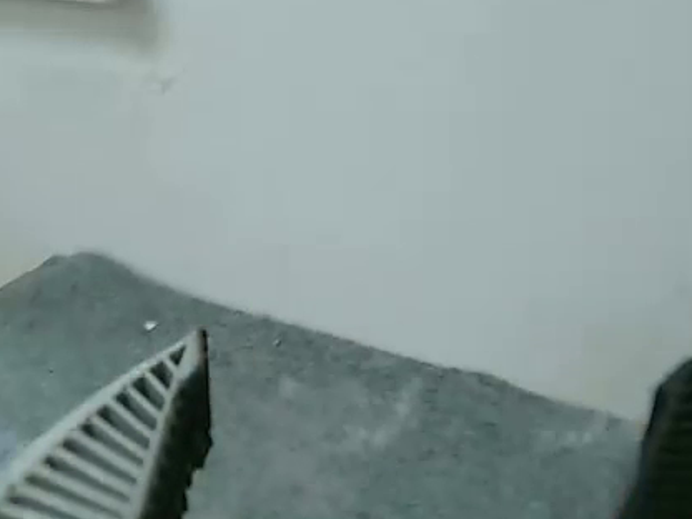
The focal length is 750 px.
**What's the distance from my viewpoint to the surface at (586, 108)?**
45.1cm

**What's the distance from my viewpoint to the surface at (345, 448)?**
47.3cm

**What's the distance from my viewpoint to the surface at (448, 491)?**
45.0cm

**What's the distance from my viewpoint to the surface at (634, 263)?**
49.5cm

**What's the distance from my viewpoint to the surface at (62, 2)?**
53.8cm

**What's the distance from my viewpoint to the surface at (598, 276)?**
51.0cm

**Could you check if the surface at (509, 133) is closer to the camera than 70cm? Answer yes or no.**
Yes

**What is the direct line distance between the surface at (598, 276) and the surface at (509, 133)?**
11.4cm

